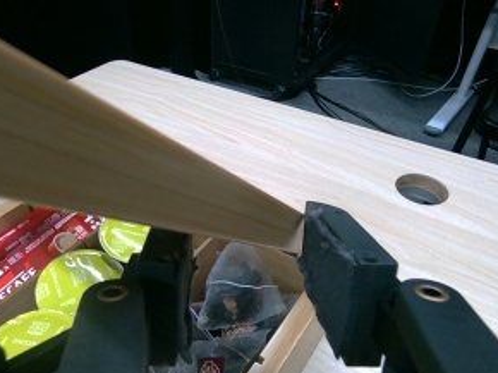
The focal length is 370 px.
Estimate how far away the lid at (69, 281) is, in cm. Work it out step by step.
Real size ≈ 4.9 cm
Edge pixels: (38, 307), (105, 253)
Size in the image = √((105 - 38)² + (307 - 253)²) = 86 px
Distance = focal length × real size / size in the image = 370 × 4.9 / 86 = 21.1 cm
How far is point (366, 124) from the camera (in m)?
1.673
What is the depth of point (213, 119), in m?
0.500
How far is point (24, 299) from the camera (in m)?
0.228
